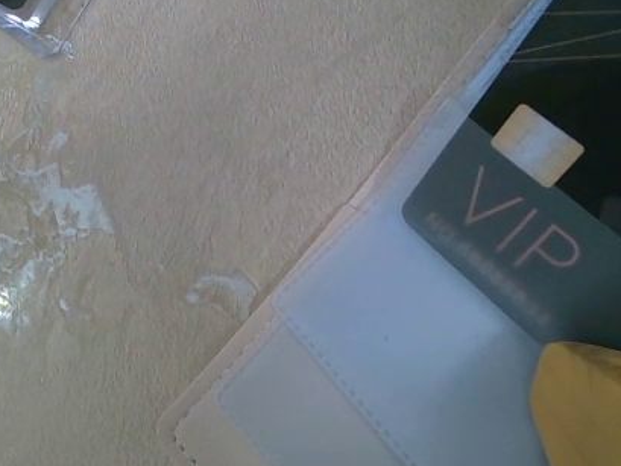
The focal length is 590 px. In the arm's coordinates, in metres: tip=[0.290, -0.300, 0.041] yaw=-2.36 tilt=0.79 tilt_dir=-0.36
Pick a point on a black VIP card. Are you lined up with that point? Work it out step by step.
Black VIP card: pixel (571, 199)
Going straight down, the gripper lands at: (279, 362)
Gap right in the image ≈ 0.053 m
Gap up in the image ≈ 0.028 m
Image right, in the arm's axes = (cos(yaw), sin(yaw)) = (cos(-2.36), sin(-2.36)) = (-0.710, -0.704)
Image up, in the arm's axes = (-sin(yaw), cos(yaw)) = (0.704, -0.710)
Move = gap right × image right + gap up × image up = 0.053 × (-0.710, -0.704) + 0.028 × (0.704, -0.710) = (-0.018, -0.057) m
Target = tip + move = (0.290, -0.300) + (-0.018, -0.057) = (0.272, -0.357) m
Distance to move = √((-0.018)² + (-0.057)²) = 0.060 m
Lined up (within 0.02 m)? 0.060 ≥ 0.02, so no
